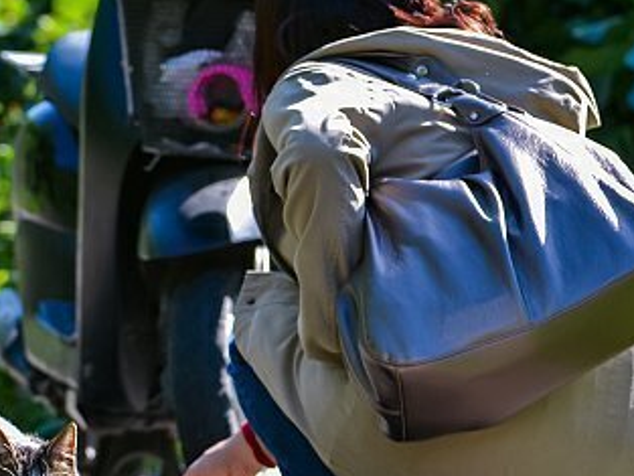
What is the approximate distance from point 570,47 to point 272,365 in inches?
256

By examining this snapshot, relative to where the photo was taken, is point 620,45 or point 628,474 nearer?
point 628,474

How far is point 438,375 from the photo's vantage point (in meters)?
7.03

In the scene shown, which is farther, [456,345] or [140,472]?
[140,472]

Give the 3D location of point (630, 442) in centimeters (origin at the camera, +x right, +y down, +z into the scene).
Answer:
(47, 31, 749)

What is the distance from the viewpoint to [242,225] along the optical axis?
9.72 m

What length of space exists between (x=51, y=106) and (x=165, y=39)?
1.34 metres

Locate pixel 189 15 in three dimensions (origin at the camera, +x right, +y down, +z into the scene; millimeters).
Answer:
(-257, -448, 10029)

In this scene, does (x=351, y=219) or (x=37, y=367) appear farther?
(x=37, y=367)

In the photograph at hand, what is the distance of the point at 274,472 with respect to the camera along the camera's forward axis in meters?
10.8

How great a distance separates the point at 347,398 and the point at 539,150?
1.58ft

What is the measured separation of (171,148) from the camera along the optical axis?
9.95 meters

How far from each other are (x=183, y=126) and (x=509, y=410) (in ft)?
9.47

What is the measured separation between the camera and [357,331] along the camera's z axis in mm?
7124

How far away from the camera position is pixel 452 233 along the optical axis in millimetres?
7122

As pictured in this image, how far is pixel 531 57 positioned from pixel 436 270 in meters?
0.76

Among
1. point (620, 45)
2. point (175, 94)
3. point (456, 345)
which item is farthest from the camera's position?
point (620, 45)

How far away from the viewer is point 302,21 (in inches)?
309

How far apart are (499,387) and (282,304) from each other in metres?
0.82

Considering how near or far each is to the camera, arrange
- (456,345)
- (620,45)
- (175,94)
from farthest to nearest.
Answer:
(620,45) → (175,94) → (456,345)

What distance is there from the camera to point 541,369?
7138 millimetres

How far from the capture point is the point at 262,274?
8.13 m

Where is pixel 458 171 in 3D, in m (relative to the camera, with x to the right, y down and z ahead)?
(0.21, -0.10, 7.32)
